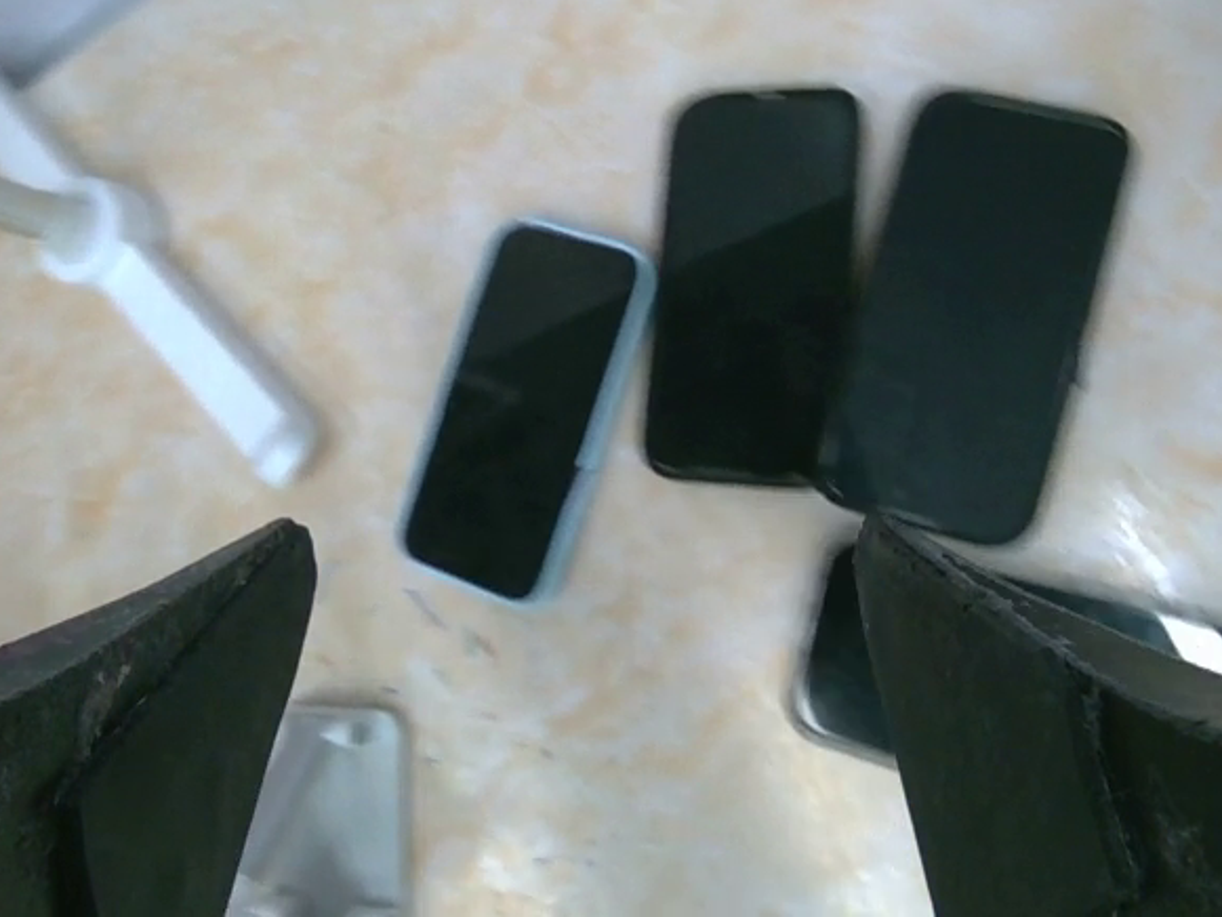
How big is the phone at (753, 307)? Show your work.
Real size ≈ 14.8 cm
Edge pixels: (737, 482), (773, 92)
Size in the image = √((773 − 737)² + (482 − 92)²) = 392 px
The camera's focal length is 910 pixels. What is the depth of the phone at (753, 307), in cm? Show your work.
Distance = focal length × real size ÷ size in the image = 910 × 14.8 ÷ 392 = 34.4 cm
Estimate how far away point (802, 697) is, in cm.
32.0
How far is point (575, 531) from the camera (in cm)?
36.1
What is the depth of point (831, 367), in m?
0.33
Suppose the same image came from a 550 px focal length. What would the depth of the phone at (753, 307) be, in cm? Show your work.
Distance = focal length × real size ÷ size in the image = 550 × 14.8 ÷ 392 = 20.8 cm
